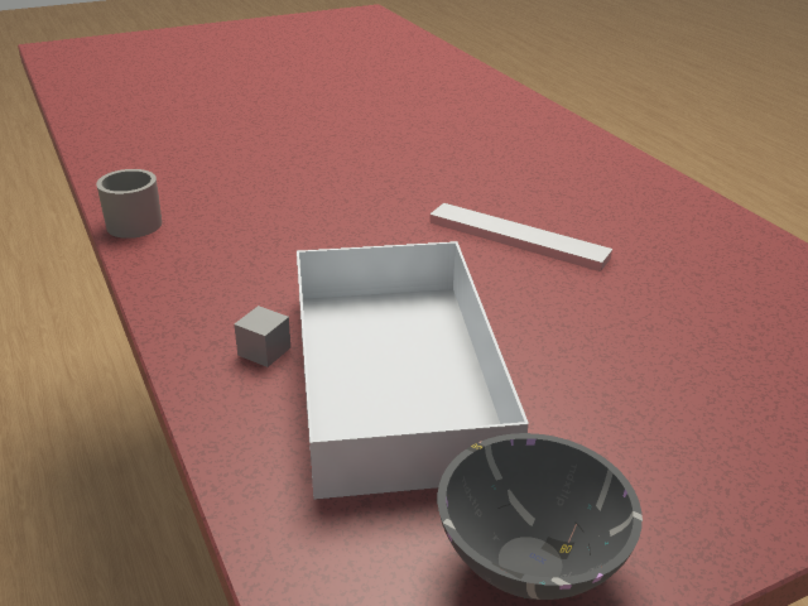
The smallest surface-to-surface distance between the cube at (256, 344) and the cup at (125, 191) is 21.0 cm.
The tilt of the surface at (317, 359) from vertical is 90°.
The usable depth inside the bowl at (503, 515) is 4.9 cm.
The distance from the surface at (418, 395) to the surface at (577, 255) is 24.2 cm.
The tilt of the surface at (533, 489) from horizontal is 53°.
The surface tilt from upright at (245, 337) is 0°.
